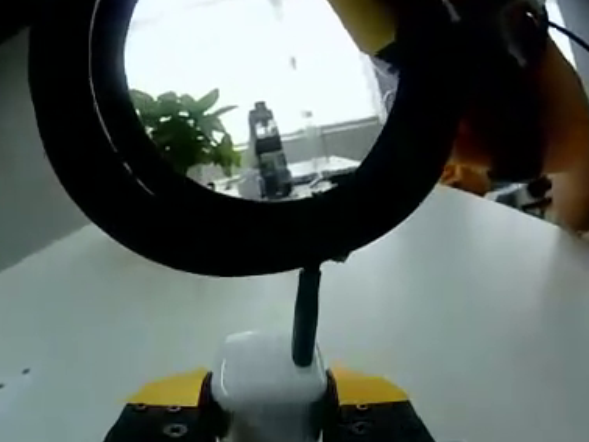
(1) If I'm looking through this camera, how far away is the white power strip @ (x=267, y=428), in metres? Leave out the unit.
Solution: 0.088
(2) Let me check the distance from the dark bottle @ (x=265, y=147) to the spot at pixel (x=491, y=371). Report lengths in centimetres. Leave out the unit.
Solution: 70.9
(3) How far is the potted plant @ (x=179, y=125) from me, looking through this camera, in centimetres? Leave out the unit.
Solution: 72.3
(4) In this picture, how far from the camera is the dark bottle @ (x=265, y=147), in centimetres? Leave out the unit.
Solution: 78.5
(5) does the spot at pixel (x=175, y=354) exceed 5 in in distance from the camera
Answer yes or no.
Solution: Yes.
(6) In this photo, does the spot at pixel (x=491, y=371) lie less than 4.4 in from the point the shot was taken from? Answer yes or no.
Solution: No.
